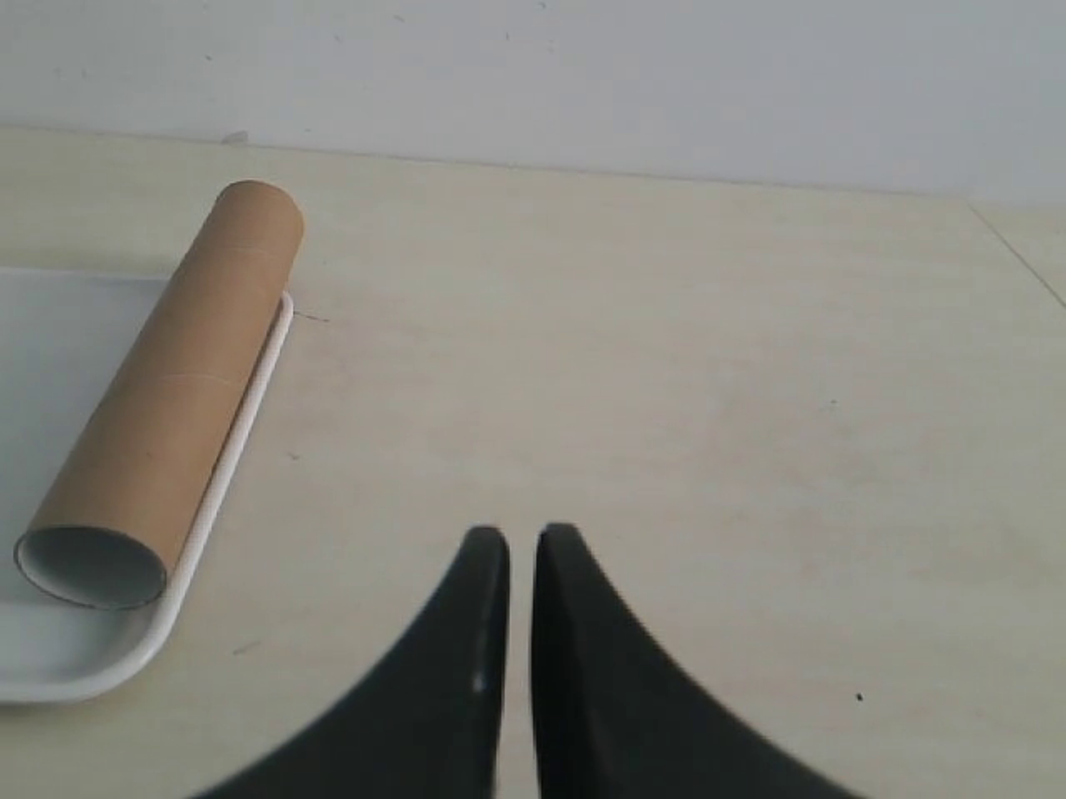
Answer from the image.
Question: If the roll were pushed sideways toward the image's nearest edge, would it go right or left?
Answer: Left.

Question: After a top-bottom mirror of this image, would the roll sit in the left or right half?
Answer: Left.

